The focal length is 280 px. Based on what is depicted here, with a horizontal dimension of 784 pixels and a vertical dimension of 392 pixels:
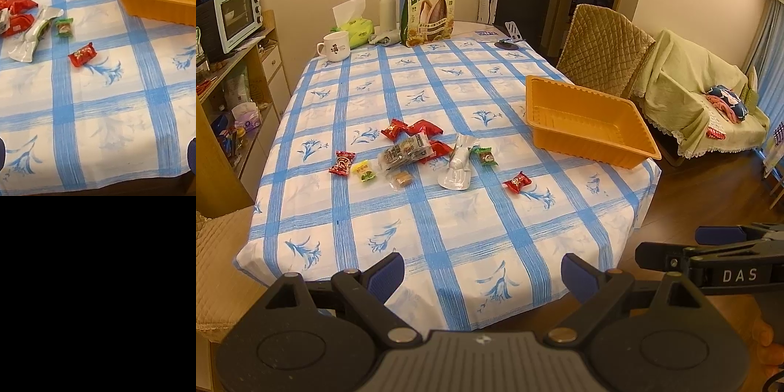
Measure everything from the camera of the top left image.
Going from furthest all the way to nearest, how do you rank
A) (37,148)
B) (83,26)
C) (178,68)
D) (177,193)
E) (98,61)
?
(177,193), (83,26), (98,61), (178,68), (37,148)

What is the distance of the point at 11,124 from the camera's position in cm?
36.8

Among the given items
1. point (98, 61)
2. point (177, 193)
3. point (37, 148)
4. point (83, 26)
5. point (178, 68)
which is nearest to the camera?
point (37, 148)

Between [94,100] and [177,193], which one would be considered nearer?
[94,100]

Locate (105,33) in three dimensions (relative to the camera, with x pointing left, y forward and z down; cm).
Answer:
(-1.2, 43.5, -10.1)

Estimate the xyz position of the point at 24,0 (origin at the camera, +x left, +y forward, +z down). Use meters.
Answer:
(0.139, 0.491, -0.181)

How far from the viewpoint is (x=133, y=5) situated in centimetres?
41.7

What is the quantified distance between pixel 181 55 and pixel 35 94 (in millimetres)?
215

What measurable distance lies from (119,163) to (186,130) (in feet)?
0.295

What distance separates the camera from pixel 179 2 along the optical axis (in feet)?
1.174

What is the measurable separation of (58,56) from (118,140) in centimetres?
16.9

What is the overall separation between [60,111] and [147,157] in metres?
0.127

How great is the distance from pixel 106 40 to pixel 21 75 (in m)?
0.141

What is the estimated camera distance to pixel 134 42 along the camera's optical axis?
1.362 ft

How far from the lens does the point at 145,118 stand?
0.343 metres

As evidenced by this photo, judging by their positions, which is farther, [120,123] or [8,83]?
[8,83]

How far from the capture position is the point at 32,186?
0.343 metres

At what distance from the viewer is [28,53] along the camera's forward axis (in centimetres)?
42.7

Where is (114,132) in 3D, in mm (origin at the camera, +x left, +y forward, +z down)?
(-20, 339, 42)

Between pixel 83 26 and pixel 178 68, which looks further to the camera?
pixel 83 26

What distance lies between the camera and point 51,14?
1.489 ft

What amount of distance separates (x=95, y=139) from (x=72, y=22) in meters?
0.221

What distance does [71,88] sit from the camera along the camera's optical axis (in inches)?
15.23
